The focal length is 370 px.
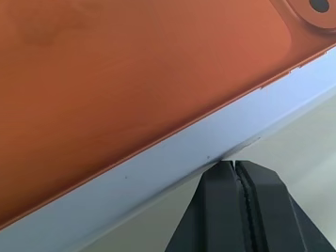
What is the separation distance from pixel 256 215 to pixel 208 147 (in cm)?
2.3

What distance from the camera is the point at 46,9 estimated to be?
0.324 feet

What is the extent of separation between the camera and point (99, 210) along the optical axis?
80mm

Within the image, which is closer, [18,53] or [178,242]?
[178,242]

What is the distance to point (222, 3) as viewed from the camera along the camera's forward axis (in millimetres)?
108

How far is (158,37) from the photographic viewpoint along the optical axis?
101 millimetres

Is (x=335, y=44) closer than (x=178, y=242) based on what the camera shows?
No

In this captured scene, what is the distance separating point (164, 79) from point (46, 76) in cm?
2.9

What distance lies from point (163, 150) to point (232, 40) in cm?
4.1

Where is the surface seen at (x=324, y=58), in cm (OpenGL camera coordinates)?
(4.3, 1.9, -10.0)

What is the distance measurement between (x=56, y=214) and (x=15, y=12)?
0.053 m

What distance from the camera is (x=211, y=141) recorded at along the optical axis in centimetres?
8.8

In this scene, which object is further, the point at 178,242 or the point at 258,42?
the point at 258,42

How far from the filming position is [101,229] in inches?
3.11

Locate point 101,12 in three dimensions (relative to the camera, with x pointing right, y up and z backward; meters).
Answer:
(-0.017, 0.029, -0.100)

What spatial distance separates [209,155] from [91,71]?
36 mm

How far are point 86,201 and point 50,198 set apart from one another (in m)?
0.011

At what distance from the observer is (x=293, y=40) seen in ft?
0.355

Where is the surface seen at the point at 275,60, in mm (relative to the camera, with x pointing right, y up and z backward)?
(31, 19, -105)

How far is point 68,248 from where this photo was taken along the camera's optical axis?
7.7 cm

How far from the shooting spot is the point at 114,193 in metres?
0.081
